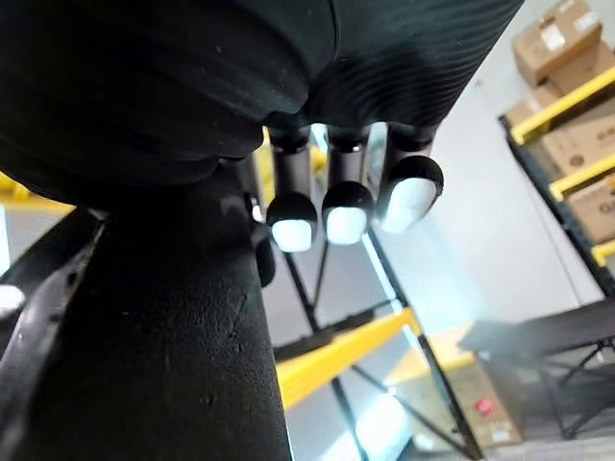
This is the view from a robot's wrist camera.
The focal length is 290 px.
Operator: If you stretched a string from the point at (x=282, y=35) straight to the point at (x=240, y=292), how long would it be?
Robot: 5.9 cm
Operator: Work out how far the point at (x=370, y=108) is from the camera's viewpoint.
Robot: The point at (x=370, y=108) sits about 7.5 cm away.
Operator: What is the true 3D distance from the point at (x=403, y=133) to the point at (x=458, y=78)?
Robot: That's roughly 2.0 cm.
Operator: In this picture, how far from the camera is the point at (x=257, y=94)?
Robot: About 5.8 cm from the camera.
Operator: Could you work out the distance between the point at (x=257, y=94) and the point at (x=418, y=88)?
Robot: Just about 4.0 cm.
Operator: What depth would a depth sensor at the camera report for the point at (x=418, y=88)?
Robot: 7.1 cm or so.
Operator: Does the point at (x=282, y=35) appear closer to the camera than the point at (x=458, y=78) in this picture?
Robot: yes
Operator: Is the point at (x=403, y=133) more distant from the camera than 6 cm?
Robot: yes
